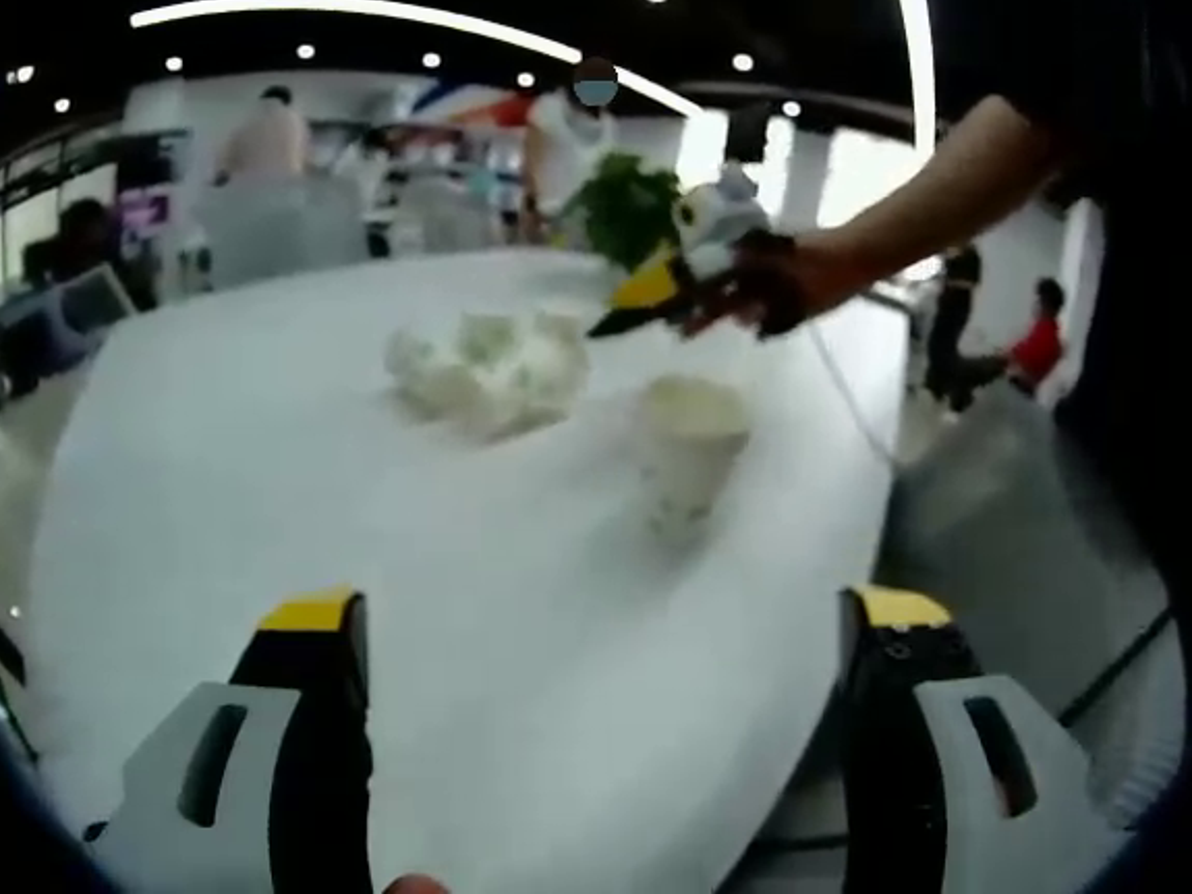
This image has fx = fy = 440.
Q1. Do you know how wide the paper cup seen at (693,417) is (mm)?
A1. About 53 millimeters, judging by the image.

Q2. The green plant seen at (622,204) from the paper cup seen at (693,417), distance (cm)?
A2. Roughly 68.6 centimeters.

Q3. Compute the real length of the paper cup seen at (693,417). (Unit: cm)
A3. Roughly 10.0 centimeters at its longest.

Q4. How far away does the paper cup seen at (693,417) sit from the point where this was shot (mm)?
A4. Roughly 234 millimeters from the viewpoint.

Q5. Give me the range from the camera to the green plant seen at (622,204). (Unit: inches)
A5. Somewhere near 31.2 inches.

